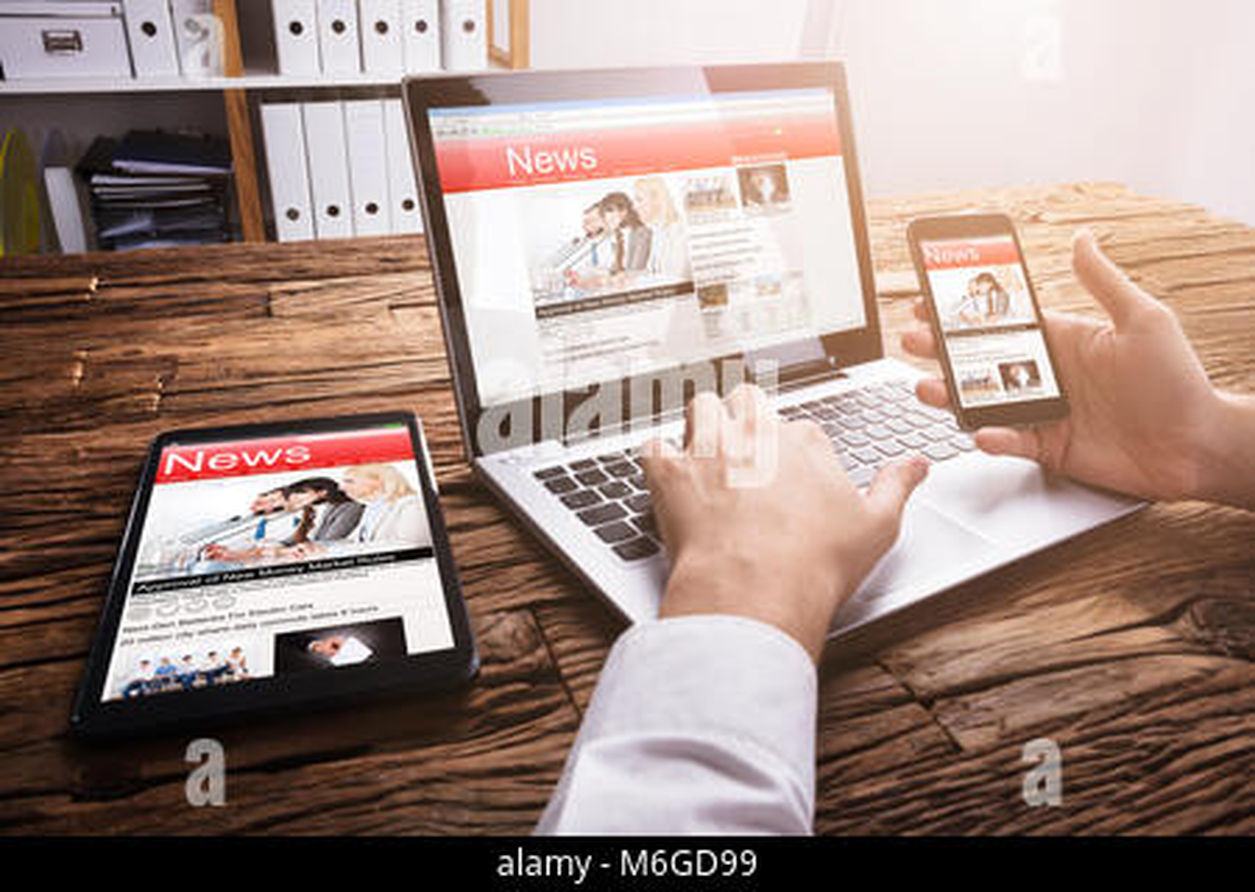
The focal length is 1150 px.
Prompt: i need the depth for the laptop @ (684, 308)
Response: Around 68.5 centimeters

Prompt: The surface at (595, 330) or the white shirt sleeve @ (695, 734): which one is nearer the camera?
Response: The white shirt sleeve @ (695, 734)

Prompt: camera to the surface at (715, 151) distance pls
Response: Around 69.6 centimeters

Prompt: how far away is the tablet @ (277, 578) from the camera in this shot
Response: Around 52.8 centimeters

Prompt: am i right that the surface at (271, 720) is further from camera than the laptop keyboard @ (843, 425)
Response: No

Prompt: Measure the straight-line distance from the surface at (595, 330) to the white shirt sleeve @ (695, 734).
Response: Around 28.8 centimeters

